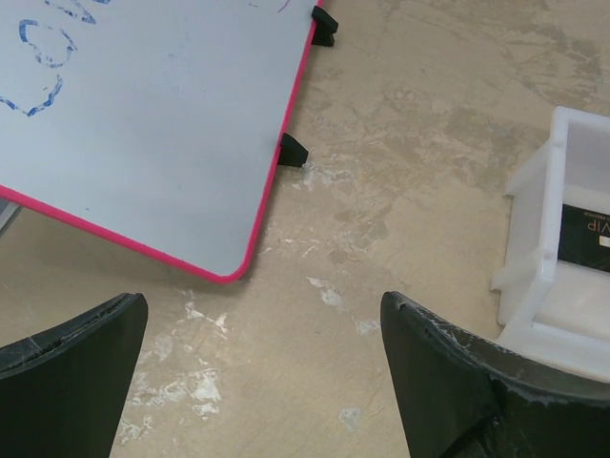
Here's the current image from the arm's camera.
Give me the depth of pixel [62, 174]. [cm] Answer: 23.1 cm
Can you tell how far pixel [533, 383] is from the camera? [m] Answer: 0.070 m
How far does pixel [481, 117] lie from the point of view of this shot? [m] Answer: 0.407 m
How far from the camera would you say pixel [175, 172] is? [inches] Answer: 11.2 in
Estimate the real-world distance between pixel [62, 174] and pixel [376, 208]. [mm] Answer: 246 mm
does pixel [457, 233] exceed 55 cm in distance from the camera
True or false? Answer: False
